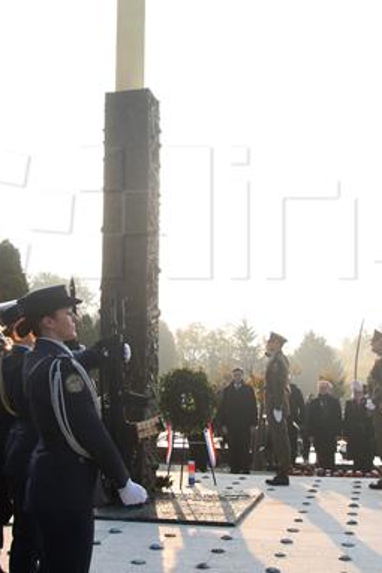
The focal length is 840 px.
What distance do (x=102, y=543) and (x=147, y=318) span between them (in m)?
2.23

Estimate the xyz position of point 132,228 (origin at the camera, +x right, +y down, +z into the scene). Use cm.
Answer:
(-57, -56, 815)

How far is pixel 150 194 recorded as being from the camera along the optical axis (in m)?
8.18

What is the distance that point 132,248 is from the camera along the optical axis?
8.16 metres

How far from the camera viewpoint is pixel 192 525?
7382 millimetres

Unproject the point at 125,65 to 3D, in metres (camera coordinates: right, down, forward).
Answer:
(-0.65, -2.17, 8.12)

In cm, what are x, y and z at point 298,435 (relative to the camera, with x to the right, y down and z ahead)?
(207, 285, 1664)

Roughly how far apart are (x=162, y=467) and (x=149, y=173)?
622 centimetres

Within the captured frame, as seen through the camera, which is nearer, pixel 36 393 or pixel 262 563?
pixel 36 393

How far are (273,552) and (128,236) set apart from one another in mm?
3202

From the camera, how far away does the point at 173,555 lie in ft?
20.8

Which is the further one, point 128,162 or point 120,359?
point 128,162

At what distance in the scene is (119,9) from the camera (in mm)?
7994

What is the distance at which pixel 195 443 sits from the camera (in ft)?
42.0

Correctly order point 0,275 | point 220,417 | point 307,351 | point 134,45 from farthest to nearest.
1. point 307,351
2. point 0,275
3. point 220,417
4. point 134,45

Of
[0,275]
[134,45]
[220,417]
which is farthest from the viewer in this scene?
[0,275]

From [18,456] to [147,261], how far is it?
12.4 ft

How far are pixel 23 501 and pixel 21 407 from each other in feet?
1.58

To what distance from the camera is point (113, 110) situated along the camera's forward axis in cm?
812

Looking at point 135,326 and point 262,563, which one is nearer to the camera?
point 262,563

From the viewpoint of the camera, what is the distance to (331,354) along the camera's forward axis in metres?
79.8

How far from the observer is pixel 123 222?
814 centimetres

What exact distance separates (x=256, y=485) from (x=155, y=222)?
11.6ft
